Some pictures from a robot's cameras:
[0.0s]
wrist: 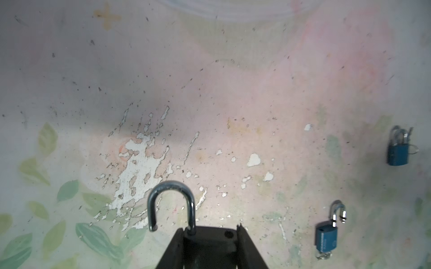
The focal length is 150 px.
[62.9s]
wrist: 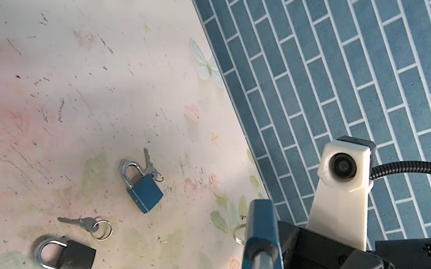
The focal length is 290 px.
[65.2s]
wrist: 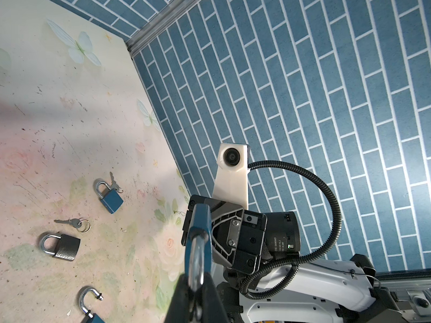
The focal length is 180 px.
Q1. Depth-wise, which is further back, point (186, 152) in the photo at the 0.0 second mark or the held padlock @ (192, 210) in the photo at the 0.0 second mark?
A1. point (186, 152) in the photo at the 0.0 second mark

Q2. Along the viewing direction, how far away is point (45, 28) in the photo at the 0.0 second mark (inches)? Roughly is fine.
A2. 6

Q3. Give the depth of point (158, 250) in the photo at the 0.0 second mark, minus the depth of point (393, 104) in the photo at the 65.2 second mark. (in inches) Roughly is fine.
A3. -14

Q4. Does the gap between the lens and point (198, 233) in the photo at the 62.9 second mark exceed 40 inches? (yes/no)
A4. no

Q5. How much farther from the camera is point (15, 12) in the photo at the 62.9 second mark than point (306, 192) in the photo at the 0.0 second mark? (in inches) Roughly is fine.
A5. 4

